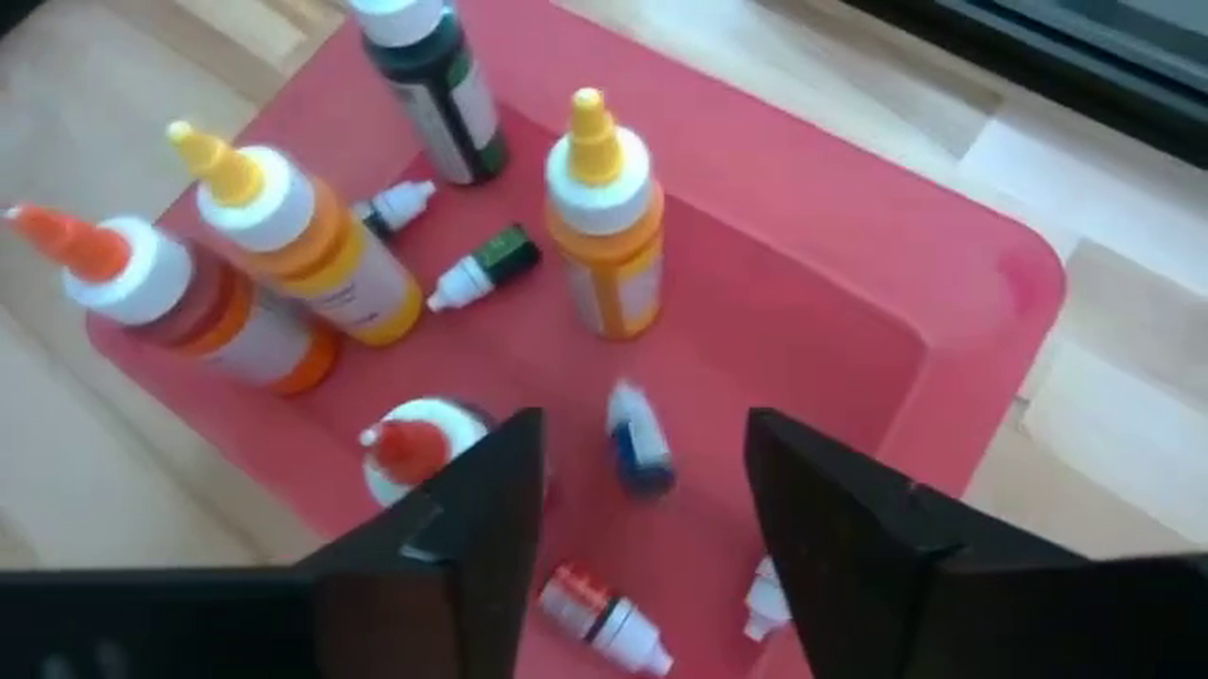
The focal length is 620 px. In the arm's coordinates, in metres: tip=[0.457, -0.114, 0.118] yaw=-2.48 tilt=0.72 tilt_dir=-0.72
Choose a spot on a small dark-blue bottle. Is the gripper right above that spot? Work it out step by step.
Small dark-blue bottle: at (638, 444)
Spot straight below the gripper: (684, 502)
Error right in the image ≈ -0.015 m
Error up in the image ≈ 0.019 m
Image right, in the arm's axes = (cos(yaw), sin(yaw)) = (cos(-2.48), sin(-2.48)) = (-0.789, -0.614)
Image up, in the arm's axes = (-sin(yaw), cos(yaw)) = (0.614, -0.789)
Move = error right × image right + error up × image up = -0.015 × (-0.789, -0.614) + 0.019 × (0.614, -0.789) = (0.024, -0.006) m
Target = tip + move = (0.457, -0.114) + (0.024, -0.006) = (0.481, -0.120) m
Length of the move = √(0.024² + (-0.006)²) = 0.025 m
Lined up (within 0.02 m)? 0.025 ≥ 0.02, so no
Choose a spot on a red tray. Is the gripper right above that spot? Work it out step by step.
Red tray: at (982, 283)
Spot straight below the gripper: (684, 502)
Error right in the image ≈ 0.104 m
Error up in the image ≈ 0.069 m
Image right, in the arm's axes = (cos(yaw), sin(yaw)) = (cos(-2.48), sin(-2.48)) = (-0.789, -0.614)
Image up, in the arm's axes = (-sin(yaw), cos(yaw)) = (0.614, -0.789)
Move = error right × image right + error up × image up = 0.104 × (-0.789, -0.614) + 0.069 × (0.614, -0.789) = (-0.040, -0.118) m
Target = tip + move = (0.457, -0.114) + (-0.040, -0.118) = (0.417, -0.232) m
Length of the move = √((-0.040)² + (-0.118)²) = 0.125 m
Lined up (within 0.02 m)? 0.125 ≥ 0.02, so no
